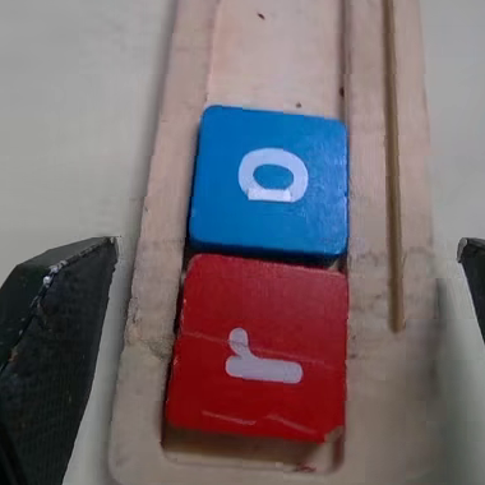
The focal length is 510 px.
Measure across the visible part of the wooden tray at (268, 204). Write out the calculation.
Physical size: about 6.1 cm
Edges: (146, 196), (430, 215)
Size in pixels = sqrt((430 - 146)^2 + (215 - 196)^2) = 285 px
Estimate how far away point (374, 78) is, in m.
0.120
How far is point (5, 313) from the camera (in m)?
0.067
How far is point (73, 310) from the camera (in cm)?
7.9
